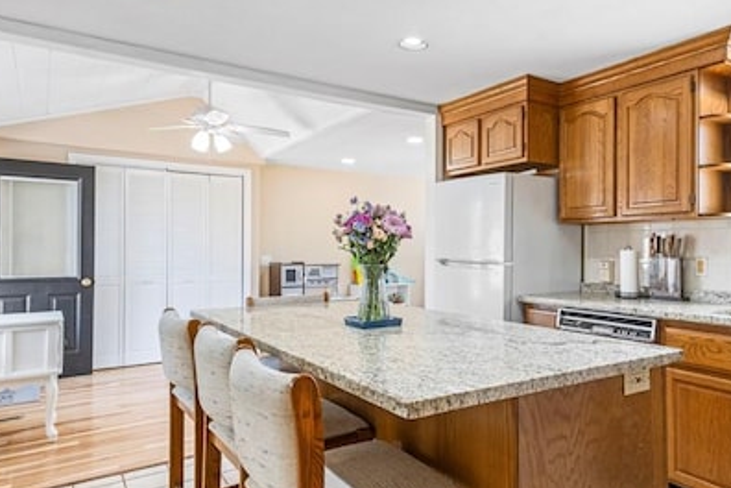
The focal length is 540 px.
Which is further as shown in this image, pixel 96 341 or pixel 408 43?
pixel 96 341

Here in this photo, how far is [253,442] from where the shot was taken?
1262 mm

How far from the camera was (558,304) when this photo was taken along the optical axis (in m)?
2.95

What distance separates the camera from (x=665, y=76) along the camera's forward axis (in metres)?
2.74

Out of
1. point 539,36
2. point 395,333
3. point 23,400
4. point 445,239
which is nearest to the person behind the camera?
point 395,333

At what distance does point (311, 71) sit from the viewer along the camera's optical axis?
3.38 m

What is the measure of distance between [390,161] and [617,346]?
5.29 meters

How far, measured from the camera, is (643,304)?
2714 millimetres

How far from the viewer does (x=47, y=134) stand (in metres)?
5.57

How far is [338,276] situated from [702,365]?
5.15 m

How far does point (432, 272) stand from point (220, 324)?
1974 millimetres

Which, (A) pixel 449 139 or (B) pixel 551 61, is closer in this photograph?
(B) pixel 551 61

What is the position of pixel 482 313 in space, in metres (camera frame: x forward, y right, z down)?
(3.42, 0.77, 0.45)

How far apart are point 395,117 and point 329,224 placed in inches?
114

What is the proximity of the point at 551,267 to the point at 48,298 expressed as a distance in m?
4.49

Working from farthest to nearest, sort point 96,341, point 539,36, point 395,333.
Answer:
point 96,341
point 539,36
point 395,333

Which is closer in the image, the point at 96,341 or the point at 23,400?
the point at 23,400

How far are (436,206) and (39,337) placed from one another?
272 centimetres

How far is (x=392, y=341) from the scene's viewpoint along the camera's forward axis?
1796 millimetres

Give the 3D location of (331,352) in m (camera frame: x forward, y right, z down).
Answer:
(1.61, -0.09, 0.32)

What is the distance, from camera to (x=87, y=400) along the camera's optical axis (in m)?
4.67

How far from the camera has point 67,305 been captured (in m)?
5.42

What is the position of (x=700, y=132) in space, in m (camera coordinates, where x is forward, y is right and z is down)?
(2.59, 1.74, -0.58)
